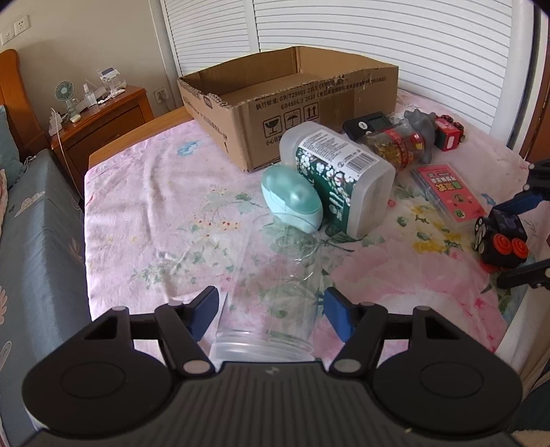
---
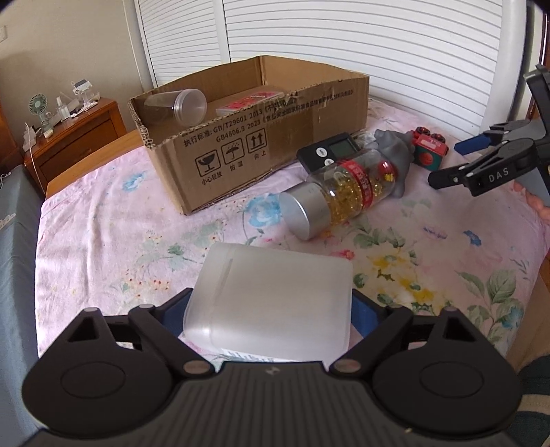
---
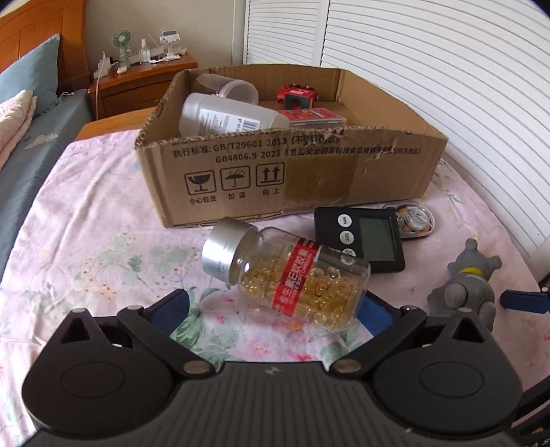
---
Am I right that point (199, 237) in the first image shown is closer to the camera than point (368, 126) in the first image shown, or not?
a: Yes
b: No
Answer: a
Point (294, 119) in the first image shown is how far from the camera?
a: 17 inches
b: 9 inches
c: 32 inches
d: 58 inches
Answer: b
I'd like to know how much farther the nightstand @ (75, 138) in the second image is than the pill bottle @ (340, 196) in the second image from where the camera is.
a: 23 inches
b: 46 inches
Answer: a
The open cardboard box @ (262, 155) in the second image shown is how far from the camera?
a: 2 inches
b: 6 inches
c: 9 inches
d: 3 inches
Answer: c
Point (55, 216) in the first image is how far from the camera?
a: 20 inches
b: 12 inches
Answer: a
